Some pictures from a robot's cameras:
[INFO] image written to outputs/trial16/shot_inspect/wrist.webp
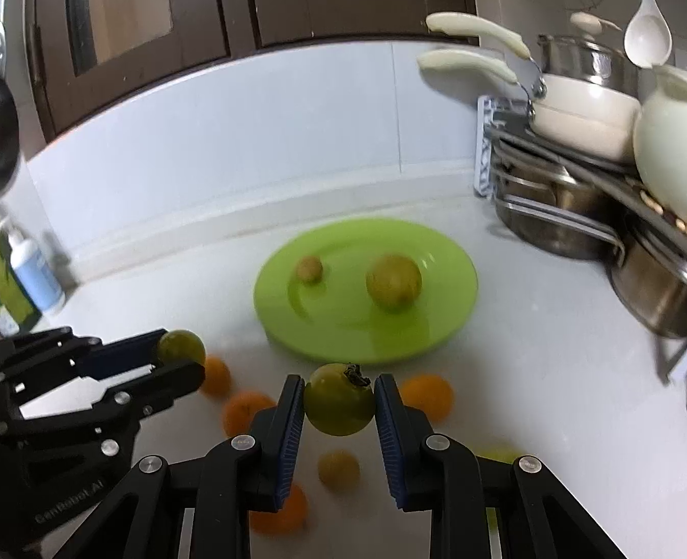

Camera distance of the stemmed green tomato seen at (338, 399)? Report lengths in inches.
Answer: Around 4.2in
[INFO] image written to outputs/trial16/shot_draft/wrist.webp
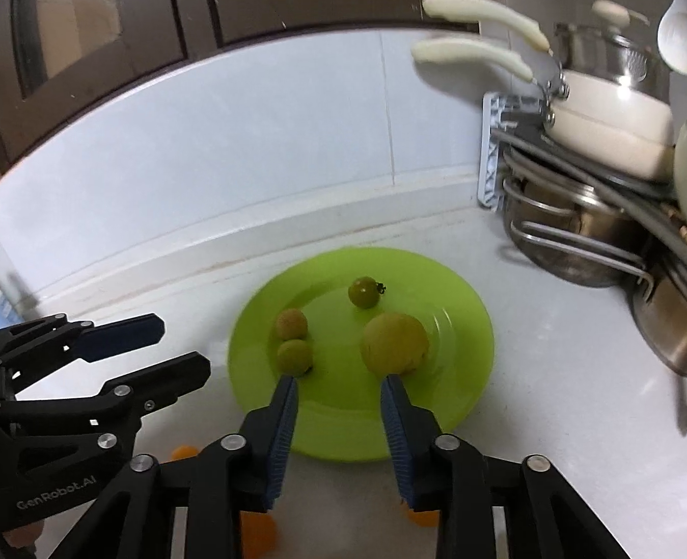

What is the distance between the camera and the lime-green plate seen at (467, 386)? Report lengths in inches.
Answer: Around 7.9in
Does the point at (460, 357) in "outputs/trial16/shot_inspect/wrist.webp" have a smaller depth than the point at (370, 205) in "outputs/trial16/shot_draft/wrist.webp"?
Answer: Yes
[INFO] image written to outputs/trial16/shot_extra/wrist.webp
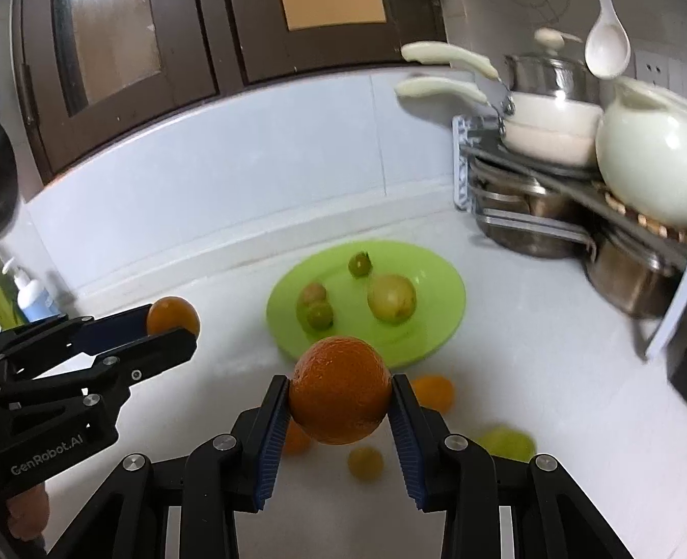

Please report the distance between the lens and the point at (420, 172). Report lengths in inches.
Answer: Around 19.4in
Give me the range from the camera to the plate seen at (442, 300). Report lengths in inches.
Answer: Around 12.8in
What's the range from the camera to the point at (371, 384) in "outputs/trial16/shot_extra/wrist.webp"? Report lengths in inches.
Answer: Around 3.9in
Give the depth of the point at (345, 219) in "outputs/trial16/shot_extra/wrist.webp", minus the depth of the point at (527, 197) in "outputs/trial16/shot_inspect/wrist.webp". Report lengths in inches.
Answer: 6.7in
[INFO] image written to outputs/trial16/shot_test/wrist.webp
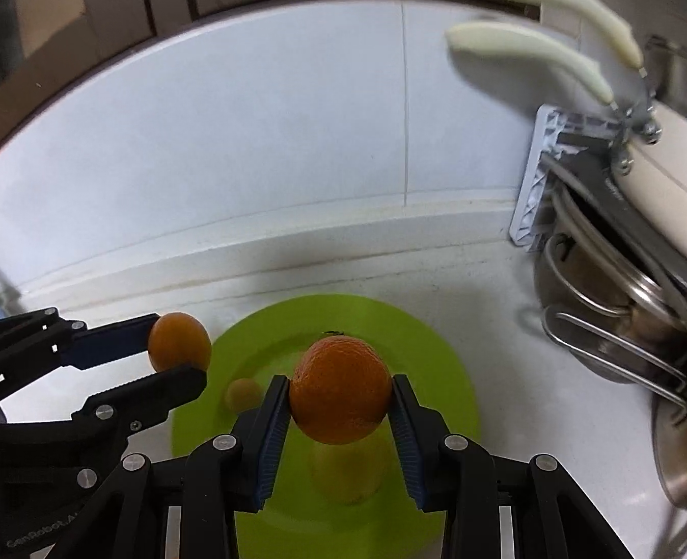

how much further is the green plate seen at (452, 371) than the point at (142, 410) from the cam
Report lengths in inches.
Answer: Around 4.7in
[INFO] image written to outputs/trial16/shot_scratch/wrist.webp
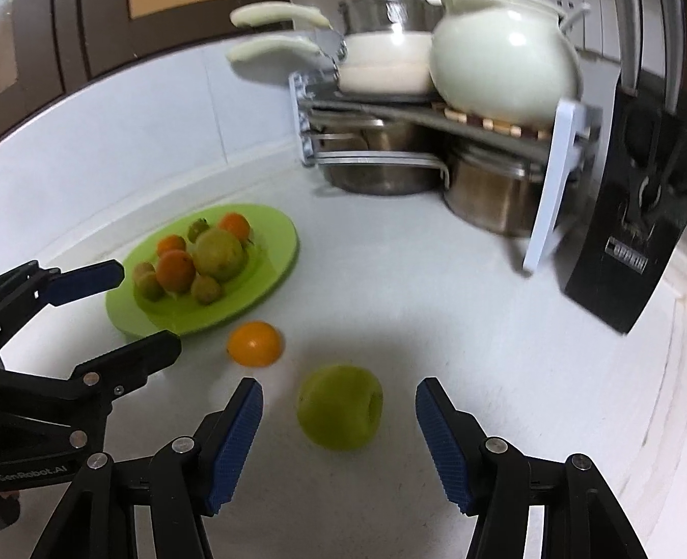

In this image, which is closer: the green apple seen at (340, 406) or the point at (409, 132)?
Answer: The green apple seen at (340, 406)
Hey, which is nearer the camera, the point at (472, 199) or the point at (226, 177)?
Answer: The point at (472, 199)
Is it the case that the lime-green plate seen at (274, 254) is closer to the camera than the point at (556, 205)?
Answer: No
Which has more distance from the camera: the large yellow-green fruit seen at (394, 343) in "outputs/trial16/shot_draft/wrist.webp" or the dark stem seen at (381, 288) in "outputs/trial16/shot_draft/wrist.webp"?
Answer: The dark stem
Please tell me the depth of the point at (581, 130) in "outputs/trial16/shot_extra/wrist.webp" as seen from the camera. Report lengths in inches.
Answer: Around 10.5in
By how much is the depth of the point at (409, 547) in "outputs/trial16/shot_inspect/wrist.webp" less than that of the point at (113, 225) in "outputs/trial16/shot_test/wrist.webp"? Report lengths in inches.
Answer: 5.5in
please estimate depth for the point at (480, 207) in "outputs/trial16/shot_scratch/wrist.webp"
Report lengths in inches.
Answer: Around 12.7in
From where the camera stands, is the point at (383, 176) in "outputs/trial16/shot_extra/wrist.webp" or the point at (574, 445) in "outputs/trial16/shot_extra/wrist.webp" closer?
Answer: The point at (574, 445) in "outputs/trial16/shot_extra/wrist.webp"
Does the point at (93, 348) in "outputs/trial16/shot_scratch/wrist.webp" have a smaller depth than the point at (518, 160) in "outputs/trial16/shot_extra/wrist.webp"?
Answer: Yes
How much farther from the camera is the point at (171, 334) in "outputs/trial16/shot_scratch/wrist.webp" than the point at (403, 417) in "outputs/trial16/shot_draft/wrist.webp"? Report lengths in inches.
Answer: 1.7in
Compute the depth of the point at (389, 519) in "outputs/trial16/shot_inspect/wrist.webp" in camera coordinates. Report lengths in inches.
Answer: Around 5.8in
